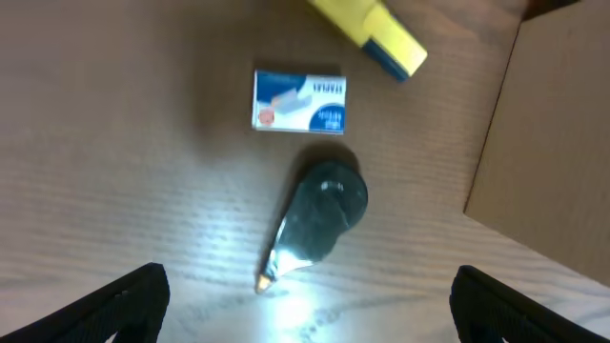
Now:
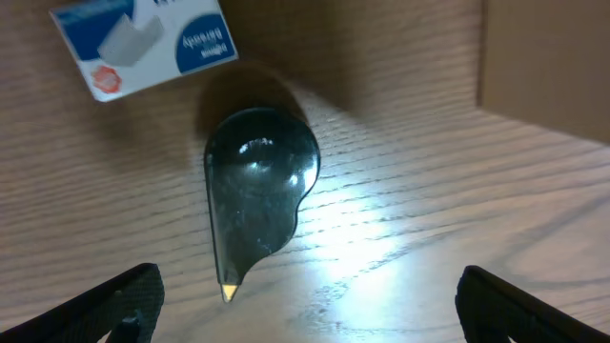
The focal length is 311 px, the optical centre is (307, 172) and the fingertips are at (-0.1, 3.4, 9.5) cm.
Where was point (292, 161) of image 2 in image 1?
[350, 205]
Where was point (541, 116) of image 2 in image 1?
[511, 228]
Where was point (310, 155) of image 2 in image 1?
[361, 206]
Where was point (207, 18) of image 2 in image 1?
[337, 107]
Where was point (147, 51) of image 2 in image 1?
[297, 110]
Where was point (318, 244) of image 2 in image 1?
[332, 272]
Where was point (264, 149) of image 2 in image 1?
[337, 191]
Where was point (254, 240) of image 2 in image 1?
[300, 251]
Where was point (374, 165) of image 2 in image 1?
[389, 228]
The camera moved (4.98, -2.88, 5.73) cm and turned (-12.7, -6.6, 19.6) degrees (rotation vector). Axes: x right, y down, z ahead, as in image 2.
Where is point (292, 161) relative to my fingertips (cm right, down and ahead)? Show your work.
Same point in image 1: (350, 205)
Lens distortion: small
Corrected for the turn = (350, 205) rotated by (12.7, 6.6, -19.6) degrees = (384, 114)
Shift in x = 384 − 292 = 92 px
Pixels from centre = 384 − 307 = 77 px
Depth = (focal length × move right − pixels from centre × move ahead) / shift = (311 × 4.98 − 77 × 5.73) / 92 = (1548.78 − 441.21) / 92 = 1107.57 / 92 = 12.0 cm
Right of the camera = (x − centre x) × depth / focal length = (292 − 307) × 12.0 / 311 = -0.6 cm
Down from the camera = (y − centre y) × depth / focal length = (161 − 172) × 12.0 / 311 = -0.4 cm
From the fingertips = (right, down, depth) − fingertips = (-0.6, -0.4, 12.0) − (-0.1, 3.4, 9.5) = (-0.5, -3.8, 2.5) cm
Is that point where the fingertips would close? no
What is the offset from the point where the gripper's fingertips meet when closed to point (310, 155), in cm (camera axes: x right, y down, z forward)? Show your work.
Same point in image 1: (361, 206)
Lens distortion: small
Corrected for the turn = (361, 206) rotated by (12.7, 6.6, -19.6) degrees = (396, 111)
Shift in x = 396 − 310 = 86 px
Pixels from centre = 396 − 307 = 89 px
Depth = (focal length × move right − pixels from centre × move ahead) / shift = (311 × 4.98 − 89 × 5.73) / 86 = (1548.78 − 509.97) / 86 = 1038.81 / 86 = 12.1 cm
Right of the camera = (x − centre x) × depth / focal length = (310 − 307) × 12.1 / 311 = 0.1 cm
Down from the camera = (y − centre y) × depth / focal length = (155 − 172) × 12.1 / 311 = -0.7 cm
From the fingertips = (right, down, depth) − fingertips = (0.1, -0.7, 12.1) − (-0.1, 3.4, 9.5) = (0.2, -4.1, 2.6) cm
Is that point where the fingertips would close? no
